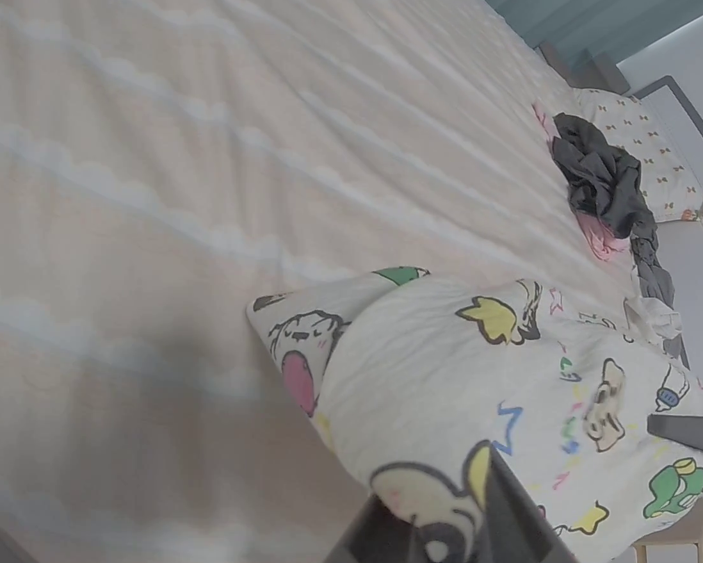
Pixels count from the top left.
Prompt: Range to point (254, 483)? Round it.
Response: 6 in

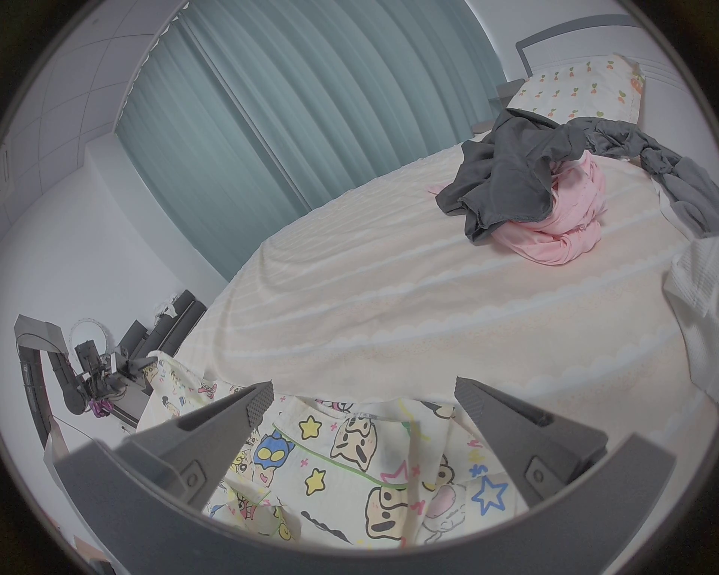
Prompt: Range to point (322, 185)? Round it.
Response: 53 in

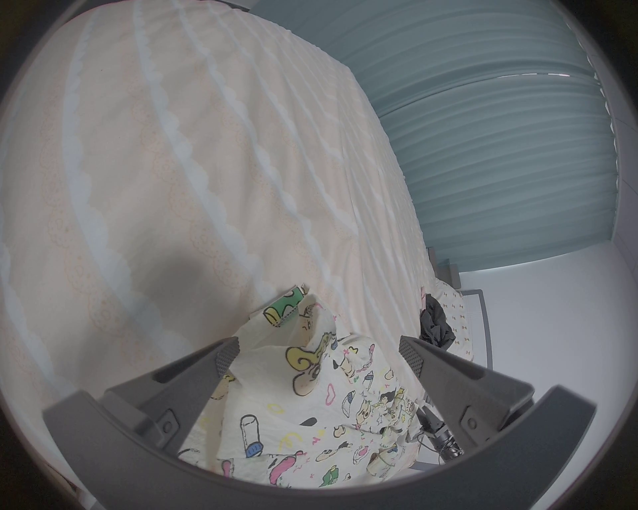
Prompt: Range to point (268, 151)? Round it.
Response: 6 in

